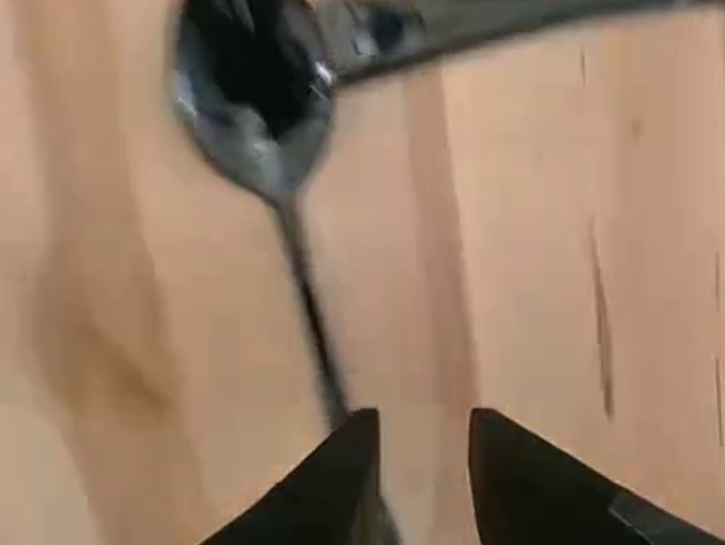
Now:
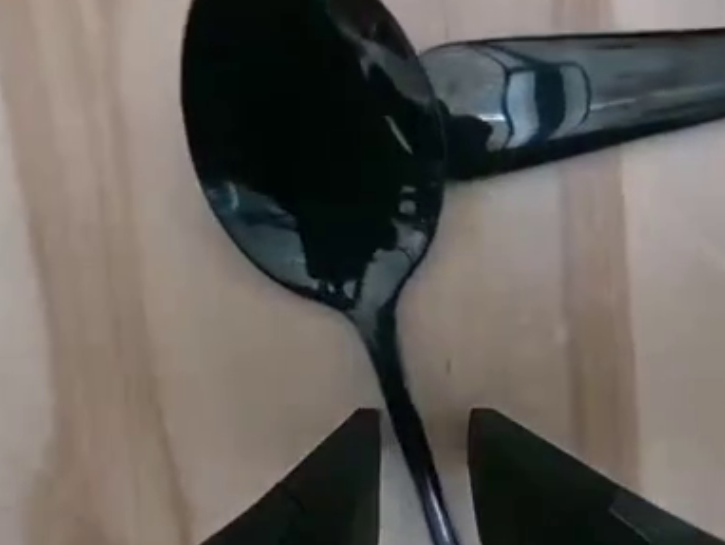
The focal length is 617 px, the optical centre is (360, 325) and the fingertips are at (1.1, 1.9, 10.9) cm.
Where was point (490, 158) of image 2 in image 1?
[354, 70]
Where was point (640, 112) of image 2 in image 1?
[445, 39]
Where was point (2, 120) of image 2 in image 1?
[17, 41]
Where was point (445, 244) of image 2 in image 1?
[334, 136]
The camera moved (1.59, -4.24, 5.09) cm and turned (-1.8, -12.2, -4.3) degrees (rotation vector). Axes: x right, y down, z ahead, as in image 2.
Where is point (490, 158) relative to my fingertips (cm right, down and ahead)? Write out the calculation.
Match in image 1: (354, 70)
Lens distortion: small
Without the rotation = (354, 70) rotated by (1.8, 12.2, 4.3) degrees = (509, 46)
Disparity in y = 46 - 158 = -112 px
Pixels from centre = 46 - 325 = -279 px
Depth = (focal length × move down - pixels from centre × move ahead) / disparity = (617 × (-4.24) - (-279) × 5.09) / (-112) = (-2616.08 - (-1420.11)) / (-112) = -1195.97 / (-112) = 10.7 cm
Right of the camera = (x - centre x) × depth / focal length = (490 - 360) × 10.7 / 617 = 2.3 cm
Down from the camera = (y - centre y) × depth / focal length = (158 - 325) × 10.7 / 617 = -2.9 cm
From the fingertips = (right, down, depth) - fingertips = (2.3, -2.9, 10.7) - (1.1, 1.9, 10.9) = (1.2, -4.8, -0.2) cm
If I closed now, would that point be between the fingertips? no
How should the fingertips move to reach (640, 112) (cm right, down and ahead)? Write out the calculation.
Match in image 1: (445, 39)
Lens distortion: small
Without the rotation = (445, 39) rotated by (1.8, 12.2, 4.3) degrees = (612, 10)
Disparity in y = 10 - 112 = -102 px
Pixels from centre = 10 - 325 = -315 px
Depth = (focal length × move down - pixels from centre × move ahead) / disparity = (617 × (-4.24) - (-315) × 5.09) / (-102) = (-2616.08 - (-1603.35)) / (-102) = -1012.73 / (-102) = 9.9 cm
Right of the camera = (x - centre x) × depth / focal length = (640 - 360) × 9.9 / 617 = 4.5 cm
Down from the camera = (y - centre y) × depth / focal length = (112 - 325) × 9.9 / 617 = -3.4 cm
From the fingertips = (right, down, depth) - fingertips = (4.5, -3.4, 9.9) - (1.1, 1.9, 10.9) = (3.4, -5.3, -1.0) cm
If I closed now, would that point be between the fingertips? no
